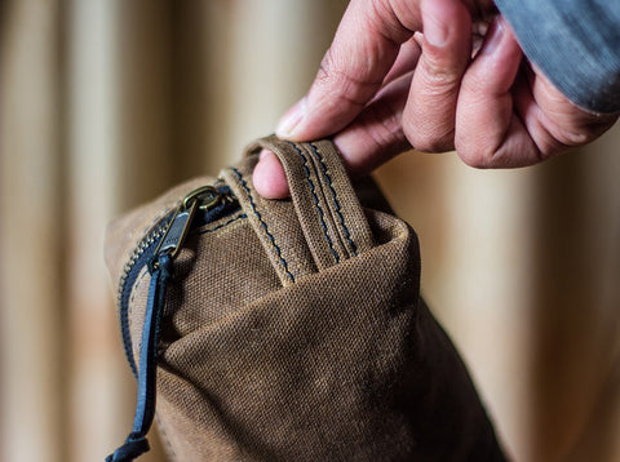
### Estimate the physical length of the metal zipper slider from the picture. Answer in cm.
Somewhere around 3.1 cm.

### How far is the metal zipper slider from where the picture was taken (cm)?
Depth: 28.6 cm.

